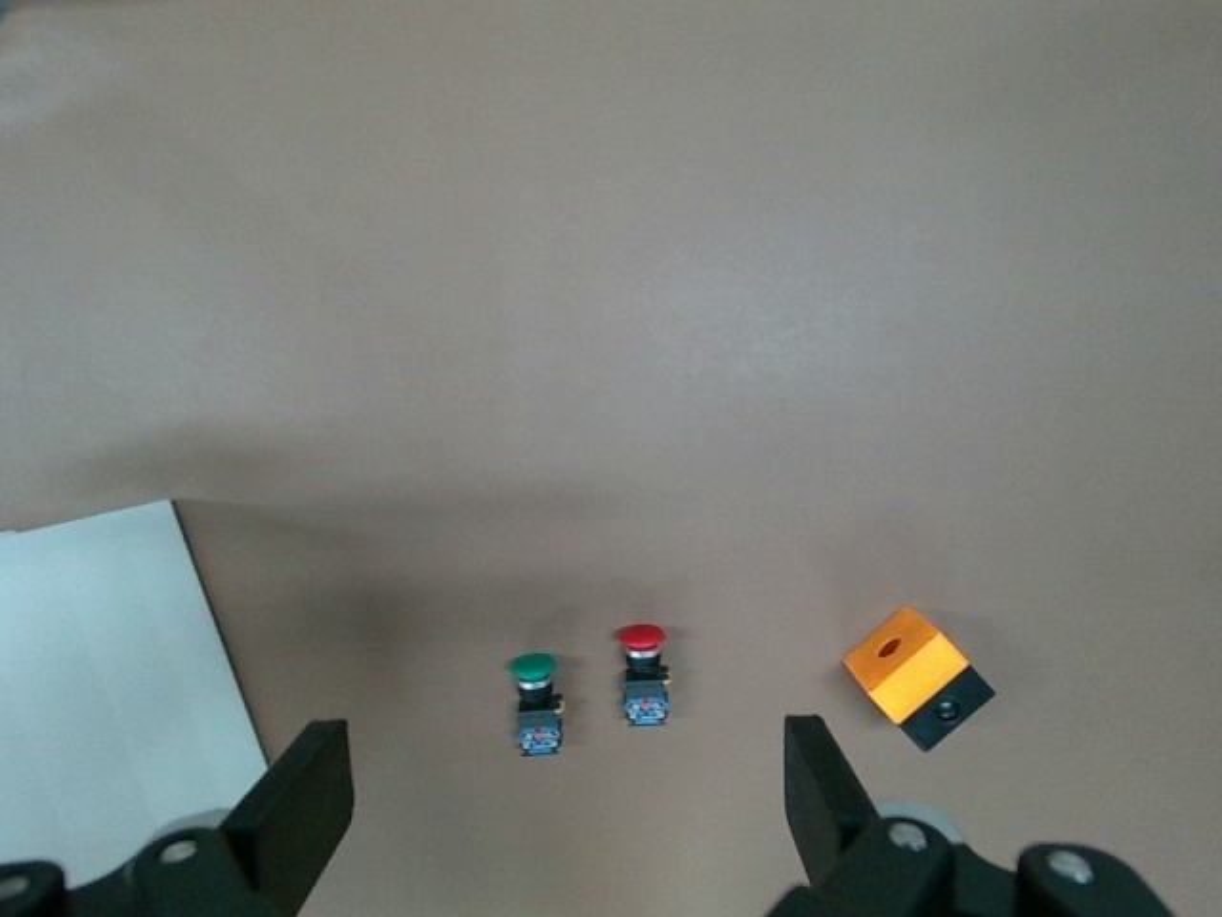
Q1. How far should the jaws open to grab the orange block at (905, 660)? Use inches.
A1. 2.8

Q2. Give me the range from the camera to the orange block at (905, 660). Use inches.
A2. 21.9

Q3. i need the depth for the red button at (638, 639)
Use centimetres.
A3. 60.8

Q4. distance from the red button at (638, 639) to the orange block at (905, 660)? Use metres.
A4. 0.207

